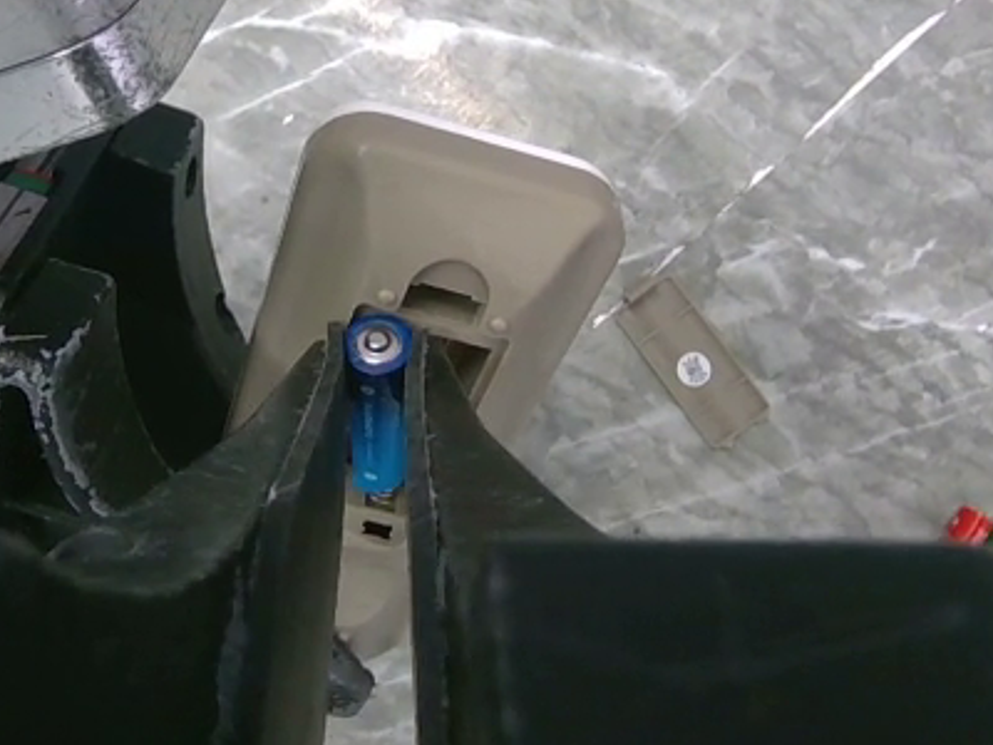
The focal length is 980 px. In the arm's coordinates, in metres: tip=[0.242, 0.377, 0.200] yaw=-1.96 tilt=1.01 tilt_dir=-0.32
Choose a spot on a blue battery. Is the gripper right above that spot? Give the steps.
Blue battery: at (376, 391)
Spot straight below the gripper: (375, 363)
Gap right in the picture ≈ 0.001 m
Gap up in the picture ≈ -0.004 m
Picture right, in the arm's axes = (cos(yaw), sin(yaw)) = (cos(-1.96), sin(-1.96)) = (-0.379, -0.925)
Picture up, in the arm's axes = (-sin(yaw), cos(yaw)) = (0.925, -0.379)
Move = gap right × picture right + gap up × picture up = 0.001 × (-0.379, -0.925) + (-0.004) × (0.925, -0.379) = (-0.004, 0.001) m
Target = tip + move = (0.242, 0.377) + (-0.004, 0.001) = (0.238, 0.378) m
Length of the move = √((-0.004)² + 0.001²) = 0.004 m
Lined up (within 0.02 m)? 0.004 < 0.02, so yes
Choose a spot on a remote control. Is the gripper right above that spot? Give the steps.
Remote control: at (455, 229)
Spot straight below the gripper: (375, 363)
Gap right in the picture ≈ 0.013 m
Gap up in the picture ≈ 0.019 m
Picture right, in the arm's axes = (cos(yaw), sin(yaw)) = (cos(-1.96), sin(-1.96)) = (-0.379, -0.925)
Picture up, in the arm's axes = (-sin(yaw), cos(yaw)) = (0.925, -0.379)
Move = gap right × picture right + gap up × picture up = 0.013 × (-0.379, -0.925) + 0.019 × (0.925, -0.379) = (0.013, -0.019) m
Target = tip + move = (0.242, 0.377) + (0.013, -0.019) = (0.255, 0.358) m
Length of the move = √(0.013² + (-0.019)²) = 0.023 m
Lined up (within 0.02 m)? 0.023 ≥ 0.02, so no
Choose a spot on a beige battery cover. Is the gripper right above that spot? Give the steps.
Beige battery cover: at (691, 366)
Spot straight below the gripper: (375, 363)
Gap right in the picture ≈ 0.074 m
Gap up in the picture ≈ 0.000 m
Picture right, in the arm's axes = (cos(yaw), sin(yaw)) = (cos(-1.96), sin(-1.96)) = (-0.379, -0.925)
Picture up, in the arm's axes = (-sin(yaw), cos(yaw)) = (0.925, -0.379)
Move = gap right × picture right + gap up × picture up = 0.074 × (-0.379, -0.925) + 0.000 × (0.925, -0.379) = (-0.028, -0.068) m
Target = tip + move = (0.242, 0.377) + (-0.028, -0.068) = (0.214, 0.309) m
Length of the move = √((-0.028)² + (-0.068)²) = 0.074 m
Lined up (within 0.02 m)? 0.074 ≥ 0.02, so no
